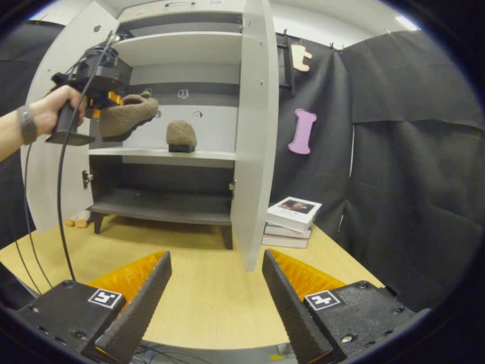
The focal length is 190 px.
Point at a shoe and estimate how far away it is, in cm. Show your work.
Pixel: (181, 140)
Edges: (166, 136), (195, 136)
Span in the image = 195 − 166 = 29 px
True span ≈ 7.1 cm
Depth = focal length × true span ÷ span in the image = 190 × 7.1 ÷ 29 = 46.5 cm
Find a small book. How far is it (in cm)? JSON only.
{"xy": [271, 241], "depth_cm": 60.5}
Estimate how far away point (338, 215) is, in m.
1.034
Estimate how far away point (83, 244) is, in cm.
45.3
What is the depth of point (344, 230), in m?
0.969
